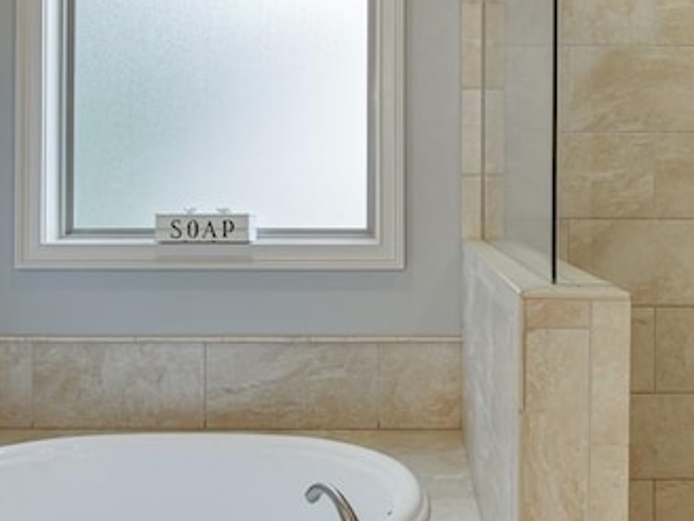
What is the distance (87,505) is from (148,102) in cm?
123

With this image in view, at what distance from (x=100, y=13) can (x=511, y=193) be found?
1462 millimetres

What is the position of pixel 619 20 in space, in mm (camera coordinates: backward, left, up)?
(-2171, -772, 686)

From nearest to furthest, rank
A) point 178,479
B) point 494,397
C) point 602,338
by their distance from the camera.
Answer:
point 602,338 < point 494,397 < point 178,479

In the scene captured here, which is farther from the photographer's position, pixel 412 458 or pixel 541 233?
pixel 412 458

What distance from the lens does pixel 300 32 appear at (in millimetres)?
2468

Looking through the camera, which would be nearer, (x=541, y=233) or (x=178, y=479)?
(x=541, y=233)

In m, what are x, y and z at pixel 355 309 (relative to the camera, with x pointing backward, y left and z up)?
(-2.42, -0.02, -0.15)

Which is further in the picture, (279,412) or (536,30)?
(279,412)

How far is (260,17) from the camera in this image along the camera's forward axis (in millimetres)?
2462

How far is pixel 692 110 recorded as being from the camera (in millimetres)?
2222

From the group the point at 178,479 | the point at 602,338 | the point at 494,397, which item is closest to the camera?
the point at 602,338

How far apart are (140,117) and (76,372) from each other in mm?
837

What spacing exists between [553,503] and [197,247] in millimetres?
1359

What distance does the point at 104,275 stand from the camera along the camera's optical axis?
239 centimetres

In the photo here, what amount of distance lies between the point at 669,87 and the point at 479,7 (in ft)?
1.96

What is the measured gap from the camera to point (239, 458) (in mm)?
2206

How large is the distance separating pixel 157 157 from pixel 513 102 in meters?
1.17

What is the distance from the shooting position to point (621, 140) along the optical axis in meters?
2.20

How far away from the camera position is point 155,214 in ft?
8.18

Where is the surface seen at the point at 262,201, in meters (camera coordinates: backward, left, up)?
(-2.52, 0.28, 0.20)

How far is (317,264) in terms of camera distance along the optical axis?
7.84 ft

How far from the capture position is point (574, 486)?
54.2 inches
